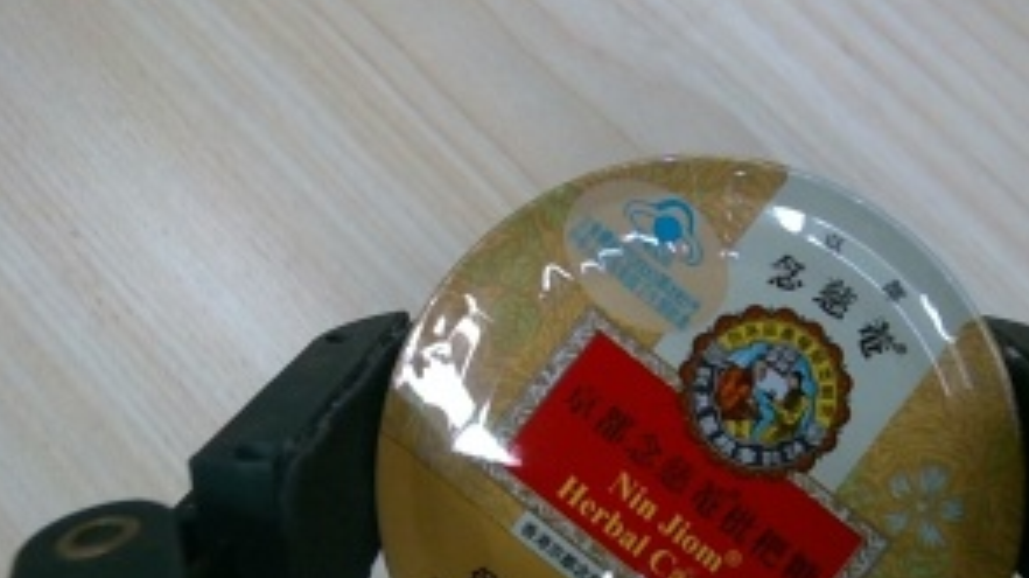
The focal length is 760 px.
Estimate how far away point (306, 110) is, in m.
0.159
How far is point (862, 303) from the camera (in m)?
0.071
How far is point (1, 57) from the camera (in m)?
0.160
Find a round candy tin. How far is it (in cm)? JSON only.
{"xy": [698, 460], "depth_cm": 7.1}
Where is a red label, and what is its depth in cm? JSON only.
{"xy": [726, 534], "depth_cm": 7.1}
